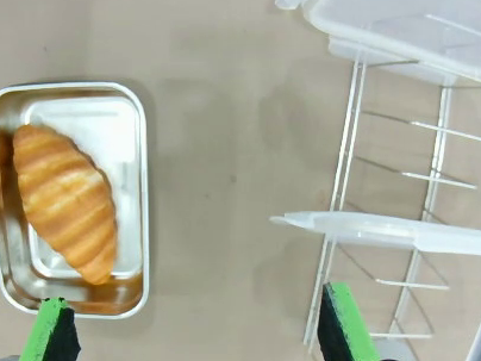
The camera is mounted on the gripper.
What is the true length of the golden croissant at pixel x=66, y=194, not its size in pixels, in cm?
It measures roughly 12.2 cm.
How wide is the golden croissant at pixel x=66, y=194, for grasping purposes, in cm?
About 6.9 cm across.
